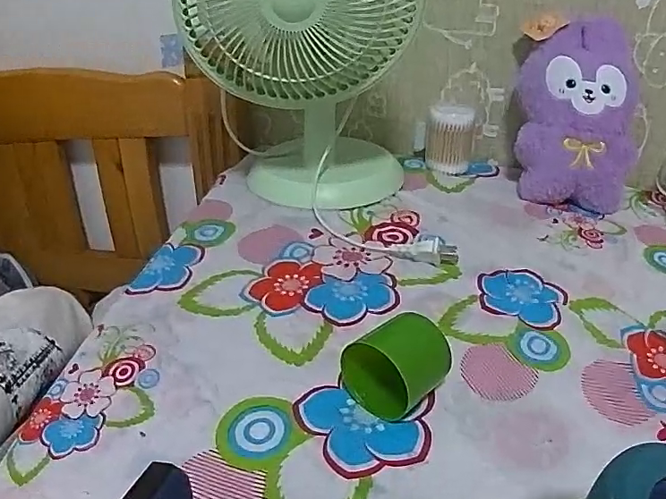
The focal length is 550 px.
Question: On a slide of this picture viewed from its reverse side, which way from the purple plush toy is the green fan, left or right?
[A] left
[B] right
Answer: [B] right

Question: Would lifting the purple plush toy straight up in the picture leave it on the left side of the image?
[A] yes
[B] no
Answer: [B] no

